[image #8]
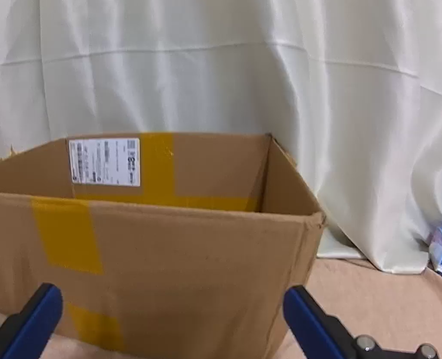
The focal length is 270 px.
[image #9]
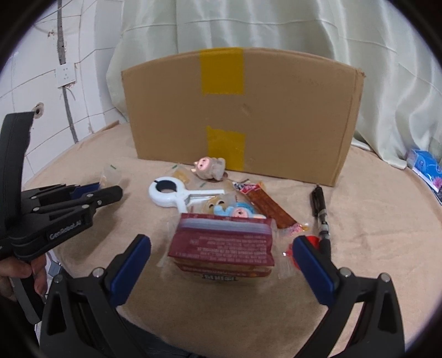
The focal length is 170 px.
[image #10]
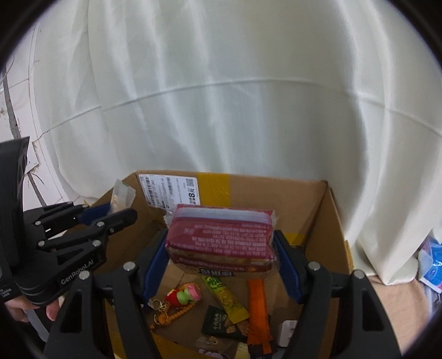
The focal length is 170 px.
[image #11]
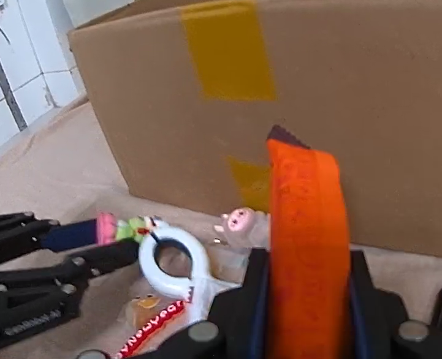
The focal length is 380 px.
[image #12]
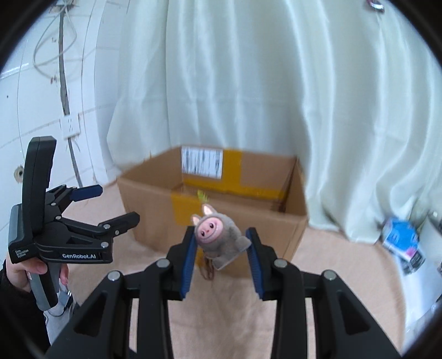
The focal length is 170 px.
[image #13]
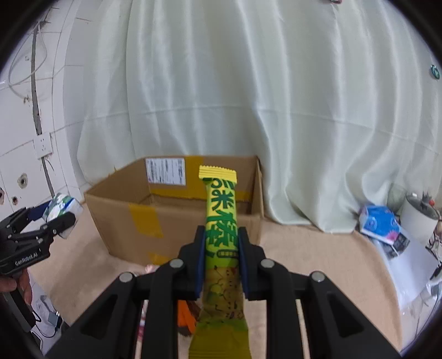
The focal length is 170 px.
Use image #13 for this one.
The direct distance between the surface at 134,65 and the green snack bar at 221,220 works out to 475 mm.
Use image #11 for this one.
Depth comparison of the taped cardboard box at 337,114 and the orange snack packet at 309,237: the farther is the taped cardboard box.
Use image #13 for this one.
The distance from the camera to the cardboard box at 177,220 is 224 mm.
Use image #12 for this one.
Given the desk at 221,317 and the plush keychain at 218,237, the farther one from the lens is the desk.
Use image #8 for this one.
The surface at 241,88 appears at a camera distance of 360 mm.
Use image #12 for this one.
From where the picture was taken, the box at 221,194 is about 501 mm away.
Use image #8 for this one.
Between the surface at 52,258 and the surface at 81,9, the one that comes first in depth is the surface at 52,258.
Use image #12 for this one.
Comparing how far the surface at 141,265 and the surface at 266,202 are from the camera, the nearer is the surface at 141,265.
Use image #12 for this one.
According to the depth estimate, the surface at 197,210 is 233 mm from the camera.
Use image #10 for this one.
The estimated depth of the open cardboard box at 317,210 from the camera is 220 mm.
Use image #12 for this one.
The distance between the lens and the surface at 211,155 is 465 mm.
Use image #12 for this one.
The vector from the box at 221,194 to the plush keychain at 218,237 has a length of 399 mm.
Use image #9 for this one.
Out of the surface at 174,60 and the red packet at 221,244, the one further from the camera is the surface at 174,60.
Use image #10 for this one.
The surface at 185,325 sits 196 mm from the camera.
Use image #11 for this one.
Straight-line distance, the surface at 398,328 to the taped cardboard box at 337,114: 129 mm.
